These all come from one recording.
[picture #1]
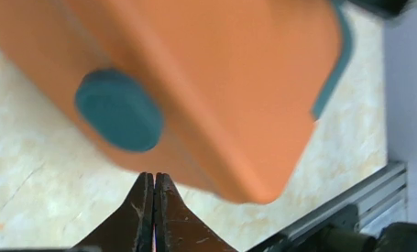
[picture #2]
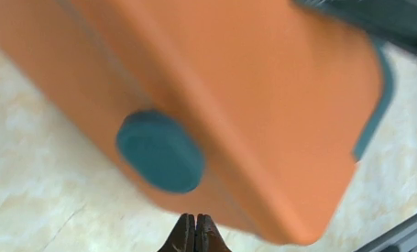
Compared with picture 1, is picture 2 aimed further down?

No.

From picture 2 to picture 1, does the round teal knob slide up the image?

Yes.

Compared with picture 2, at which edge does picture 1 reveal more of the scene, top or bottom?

Bottom.

